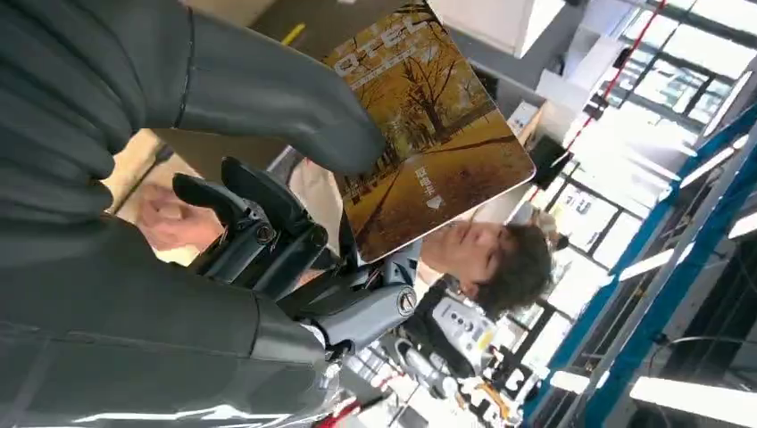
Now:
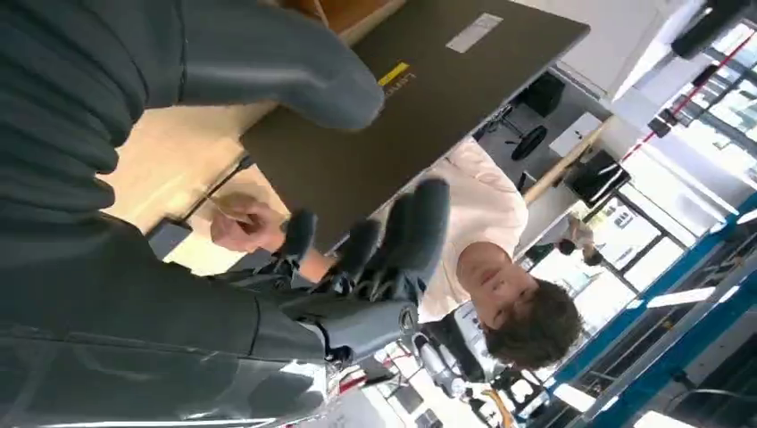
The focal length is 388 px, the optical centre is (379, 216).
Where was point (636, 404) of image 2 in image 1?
[627, 375]
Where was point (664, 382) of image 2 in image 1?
[647, 347]
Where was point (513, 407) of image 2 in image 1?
[508, 397]
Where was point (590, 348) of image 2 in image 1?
[576, 331]
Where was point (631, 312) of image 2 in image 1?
[606, 289]
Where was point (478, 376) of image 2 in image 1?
[467, 371]
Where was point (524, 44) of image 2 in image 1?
out of view
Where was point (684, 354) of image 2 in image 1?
[659, 316]
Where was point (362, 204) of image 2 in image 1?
[269, 146]
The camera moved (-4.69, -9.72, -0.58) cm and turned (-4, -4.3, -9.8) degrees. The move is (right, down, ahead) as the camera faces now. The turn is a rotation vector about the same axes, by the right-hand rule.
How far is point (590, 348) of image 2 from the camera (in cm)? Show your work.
Same point in image 1: (576, 331)
Lens distortion: small
Without the rotation = (576, 331) rotated by (4, 4.3, 9.8) degrees = (588, 341)
Disparity in y = 341 - 348 = -7 px, too small to triangulate
Estimated depth ≈ 538.2 cm
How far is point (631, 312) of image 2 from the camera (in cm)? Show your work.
Same point in image 1: (606, 289)
Lens distortion: small
Without the rotation = (606, 289) rotated by (4, 4.3, 9.8) degrees = (629, 305)
Disparity in y = 305 - 312 = -7 px, too small to triangulate
Estimated depth ≈ 532.4 cm
